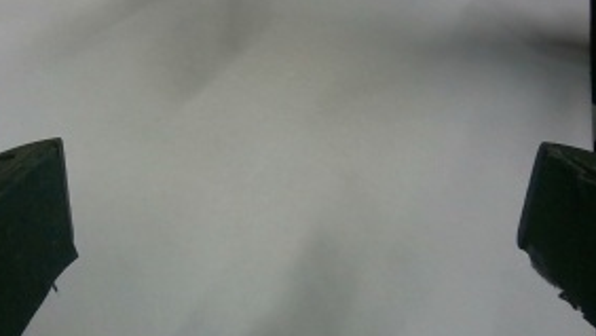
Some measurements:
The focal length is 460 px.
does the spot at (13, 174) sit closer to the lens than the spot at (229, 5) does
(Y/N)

Y

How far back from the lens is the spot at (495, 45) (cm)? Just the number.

31.9

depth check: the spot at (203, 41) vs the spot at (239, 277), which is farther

spot at (203, 41)

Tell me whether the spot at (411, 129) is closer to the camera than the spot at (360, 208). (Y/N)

N

